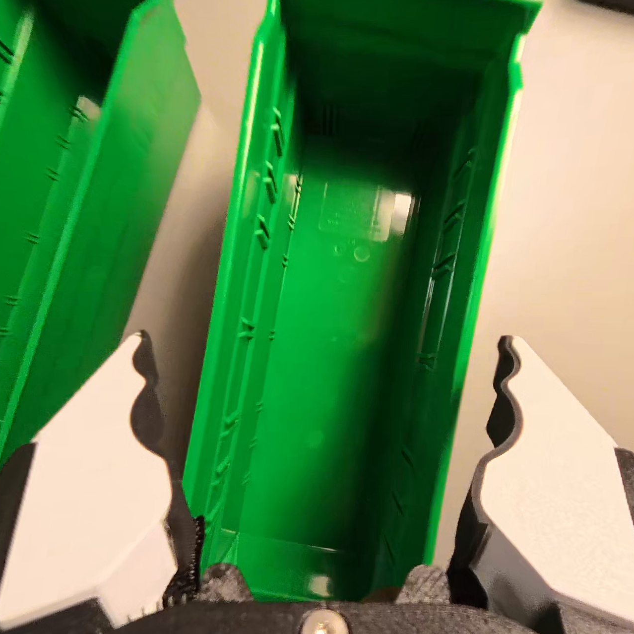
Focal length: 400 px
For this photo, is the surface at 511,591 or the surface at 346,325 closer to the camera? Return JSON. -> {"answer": "surface at 511,591"}
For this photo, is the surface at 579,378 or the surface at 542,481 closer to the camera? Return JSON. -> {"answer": "surface at 542,481"}
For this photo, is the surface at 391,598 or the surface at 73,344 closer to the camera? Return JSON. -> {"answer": "surface at 391,598"}
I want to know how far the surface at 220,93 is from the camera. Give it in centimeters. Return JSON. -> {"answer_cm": 30.2}
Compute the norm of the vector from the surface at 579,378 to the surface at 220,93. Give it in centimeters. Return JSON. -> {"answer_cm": 32.4}
